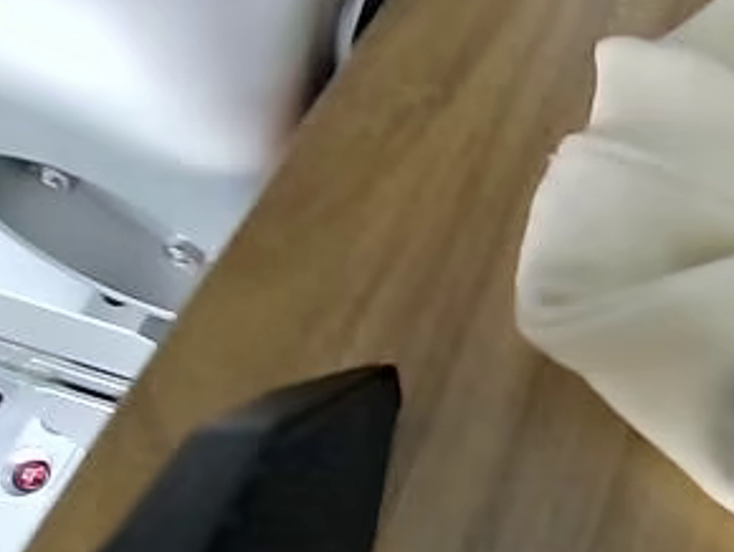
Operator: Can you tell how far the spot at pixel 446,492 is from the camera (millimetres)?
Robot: Approximately 96 millimetres.
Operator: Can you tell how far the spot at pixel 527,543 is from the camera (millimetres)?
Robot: Approximately 91 millimetres.
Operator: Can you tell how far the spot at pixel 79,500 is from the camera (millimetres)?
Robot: Approximately 99 millimetres.
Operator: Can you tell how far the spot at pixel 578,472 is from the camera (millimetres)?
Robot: Approximately 95 millimetres.
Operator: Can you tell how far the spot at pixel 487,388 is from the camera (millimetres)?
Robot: Approximately 102 millimetres.
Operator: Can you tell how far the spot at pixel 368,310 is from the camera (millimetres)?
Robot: Approximately 110 millimetres.
